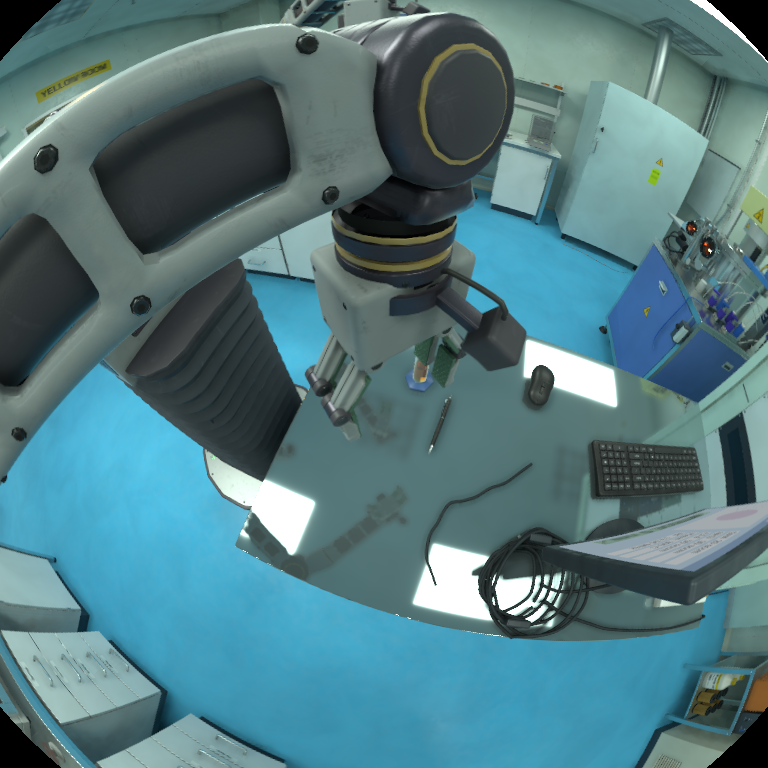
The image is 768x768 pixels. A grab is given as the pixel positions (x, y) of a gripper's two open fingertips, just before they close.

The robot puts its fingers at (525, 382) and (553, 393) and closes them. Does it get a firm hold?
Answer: Yes

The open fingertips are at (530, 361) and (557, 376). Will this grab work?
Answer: No

